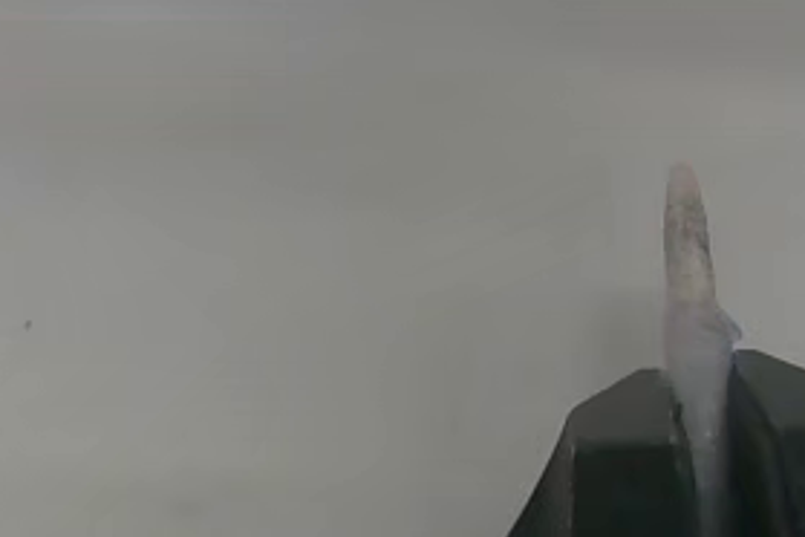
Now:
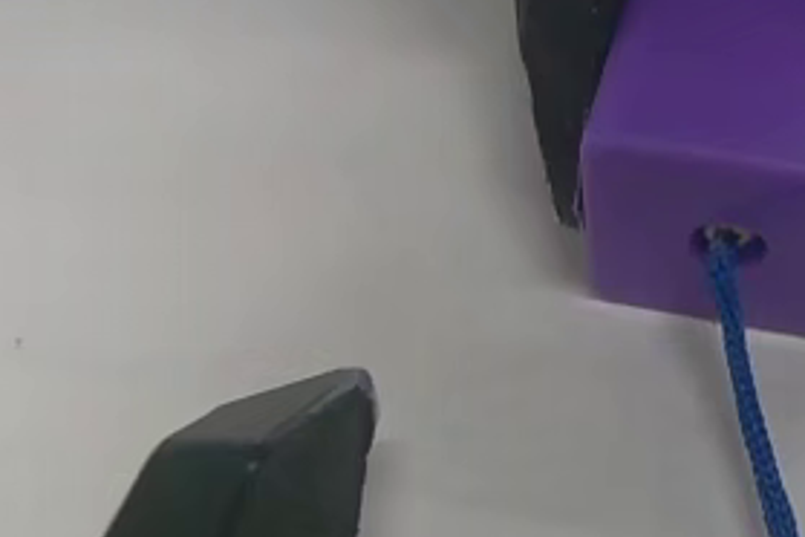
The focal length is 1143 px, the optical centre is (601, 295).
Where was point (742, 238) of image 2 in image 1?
moved
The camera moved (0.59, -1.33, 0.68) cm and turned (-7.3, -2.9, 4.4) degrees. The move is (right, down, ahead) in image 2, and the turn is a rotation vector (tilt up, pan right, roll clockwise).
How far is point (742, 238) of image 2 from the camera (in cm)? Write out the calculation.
Same point in image 1: it moved, so can't triangulate
Estimated depth: about 11.0 cm
